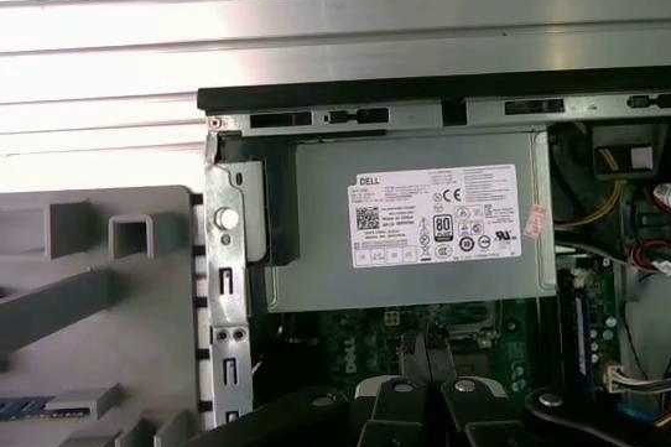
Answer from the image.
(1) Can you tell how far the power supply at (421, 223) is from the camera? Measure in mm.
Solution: Around 225 mm.
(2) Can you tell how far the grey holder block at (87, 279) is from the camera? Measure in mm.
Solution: Around 347 mm.
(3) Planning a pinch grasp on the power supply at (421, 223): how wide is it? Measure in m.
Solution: Around 0.076 m.
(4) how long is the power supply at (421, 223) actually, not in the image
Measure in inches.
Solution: Around 4.3 in.
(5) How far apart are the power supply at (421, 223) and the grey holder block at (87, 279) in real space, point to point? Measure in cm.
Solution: Around 26.8 cm.
